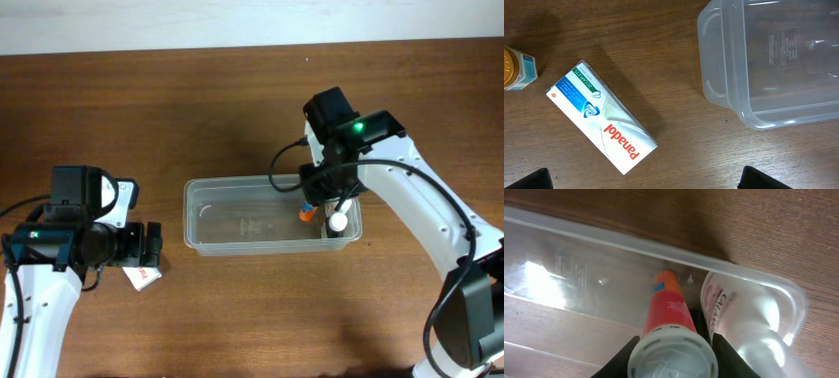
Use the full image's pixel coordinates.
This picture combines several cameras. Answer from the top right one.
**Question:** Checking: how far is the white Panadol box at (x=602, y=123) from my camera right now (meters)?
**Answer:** approx. 0.204 meters

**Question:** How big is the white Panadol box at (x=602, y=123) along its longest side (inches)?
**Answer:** approx. 4.7 inches

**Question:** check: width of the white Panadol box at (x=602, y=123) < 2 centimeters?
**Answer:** no

